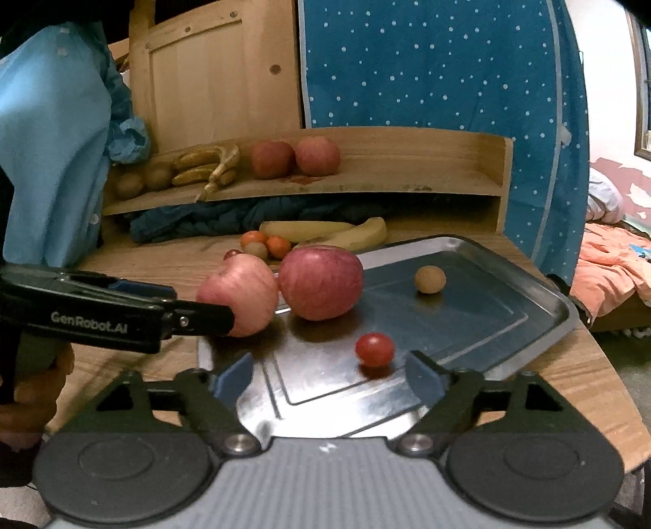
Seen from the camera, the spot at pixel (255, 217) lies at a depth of forty-one centimetres.
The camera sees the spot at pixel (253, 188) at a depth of forty centimetres.
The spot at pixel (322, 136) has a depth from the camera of forty-four centimetres.
